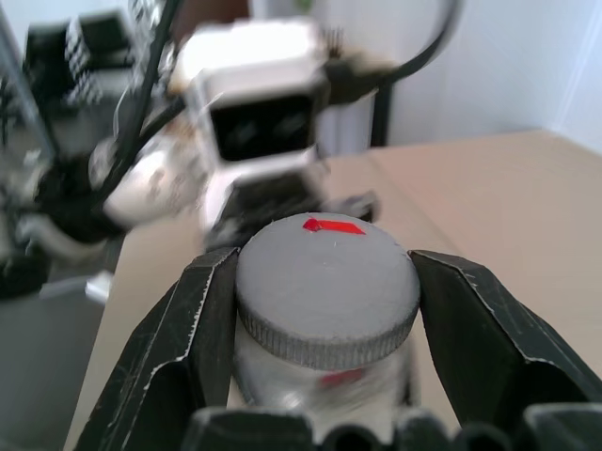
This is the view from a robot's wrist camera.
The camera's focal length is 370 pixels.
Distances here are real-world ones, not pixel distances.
How long would a straight line from point (342, 322) to point (302, 243) be? Round it. About 1 inch apart.
How far off is point (383, 151) from whoever took this picture? Round it. Somewhere near 27 inches.
Is distance camera to point (88, 241) smaller than 20 inches? Yep
Find the depth of point (331, 251). Round it. Somewhere near 4 inches.
How far does point (342, 322) lie from the point of view of this shot? Round it. The camera is 3 inches from point (342, 322).
